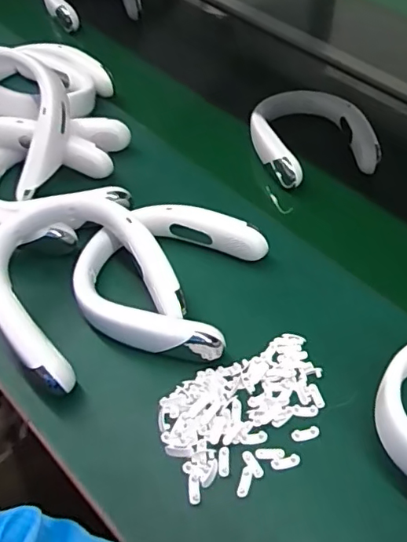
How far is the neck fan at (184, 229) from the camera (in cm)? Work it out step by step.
Edges: (72, 277), (226, 345)
Real size ≈ 20.2 cm
Size in the image = √((226 - 72)² + (345 - 277)²) = 168 px
Focal length ≈ 530 px
Depth = focal length × real size / size in the image = 530 × 20.2 / 168 = 63.7 cm
